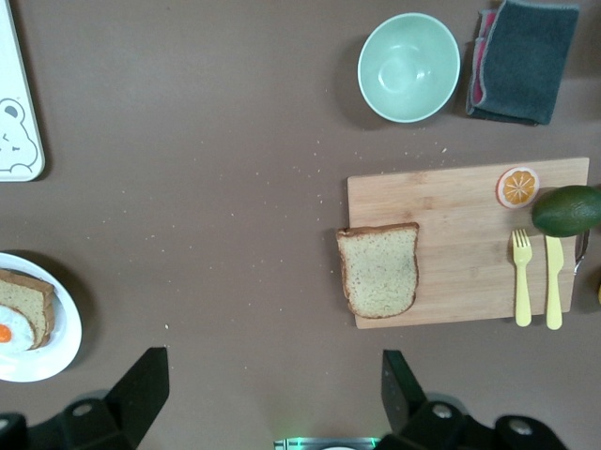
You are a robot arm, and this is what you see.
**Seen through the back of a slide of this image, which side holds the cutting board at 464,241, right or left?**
Left.

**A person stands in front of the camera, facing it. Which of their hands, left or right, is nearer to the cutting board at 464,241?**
Left.

